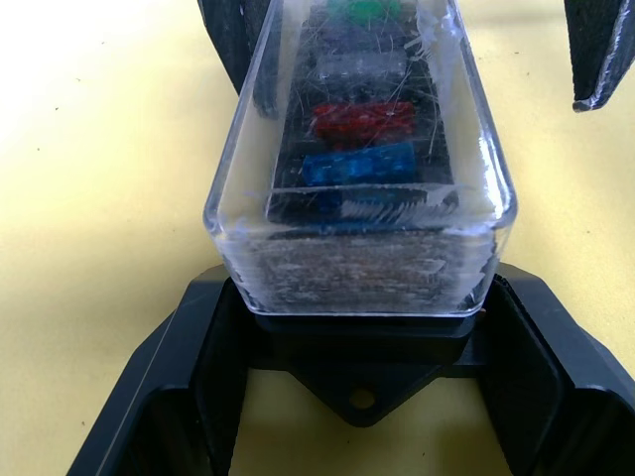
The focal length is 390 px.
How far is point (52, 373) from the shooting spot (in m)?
0.09

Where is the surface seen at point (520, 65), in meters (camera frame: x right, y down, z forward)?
(0.074, -0.062, 0.141)

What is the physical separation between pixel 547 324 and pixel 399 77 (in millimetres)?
52

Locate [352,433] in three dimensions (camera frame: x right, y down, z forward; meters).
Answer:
(0.007, 0.040, 0.078)

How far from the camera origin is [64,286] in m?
0.10

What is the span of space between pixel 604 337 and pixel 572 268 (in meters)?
0.02

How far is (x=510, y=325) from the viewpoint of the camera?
6.7cm

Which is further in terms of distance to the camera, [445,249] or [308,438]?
[308,438]

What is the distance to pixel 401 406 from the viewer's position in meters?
0.08

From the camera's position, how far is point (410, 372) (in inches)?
2.82

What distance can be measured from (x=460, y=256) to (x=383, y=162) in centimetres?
1.9

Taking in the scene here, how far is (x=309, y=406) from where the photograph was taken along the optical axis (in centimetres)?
8.1

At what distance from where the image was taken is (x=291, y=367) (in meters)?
0.07

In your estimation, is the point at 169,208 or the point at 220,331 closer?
the point at 220,331

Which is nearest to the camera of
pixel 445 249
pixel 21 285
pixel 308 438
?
pixel 445 249

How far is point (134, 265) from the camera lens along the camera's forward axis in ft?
0.34

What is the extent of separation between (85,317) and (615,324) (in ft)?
0.41

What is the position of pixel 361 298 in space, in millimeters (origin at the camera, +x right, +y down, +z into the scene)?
(7, 10, 62)

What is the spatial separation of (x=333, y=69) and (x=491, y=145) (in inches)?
1.42

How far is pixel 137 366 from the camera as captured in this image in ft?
0.20

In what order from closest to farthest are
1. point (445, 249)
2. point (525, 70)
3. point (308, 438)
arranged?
point (445, 249) < point (308, 438) < point (525, 70)

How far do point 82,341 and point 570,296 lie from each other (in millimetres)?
116

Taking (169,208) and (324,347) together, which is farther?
(169,208)
